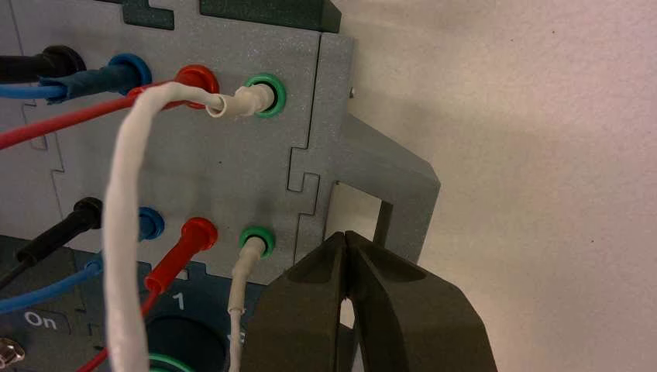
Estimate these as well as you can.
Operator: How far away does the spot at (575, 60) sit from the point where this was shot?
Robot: 12.7 cm
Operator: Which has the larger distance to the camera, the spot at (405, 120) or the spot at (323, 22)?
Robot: The spot at (405, 120)
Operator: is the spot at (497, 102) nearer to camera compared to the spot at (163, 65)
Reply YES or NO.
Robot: NO
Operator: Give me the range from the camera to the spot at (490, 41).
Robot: 12.8 cm
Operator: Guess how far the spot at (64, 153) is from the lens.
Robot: 11.6 cm
